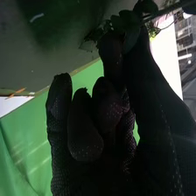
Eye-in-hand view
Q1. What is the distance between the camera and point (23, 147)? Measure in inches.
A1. 41.9 inches

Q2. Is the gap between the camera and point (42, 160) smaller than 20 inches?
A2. no

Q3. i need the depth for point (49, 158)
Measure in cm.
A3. 119.5 centimeters

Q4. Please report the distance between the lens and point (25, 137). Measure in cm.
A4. 107.3 centimeters

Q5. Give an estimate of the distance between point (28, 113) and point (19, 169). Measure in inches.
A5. 13.7 inches

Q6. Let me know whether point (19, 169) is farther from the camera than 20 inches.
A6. yes

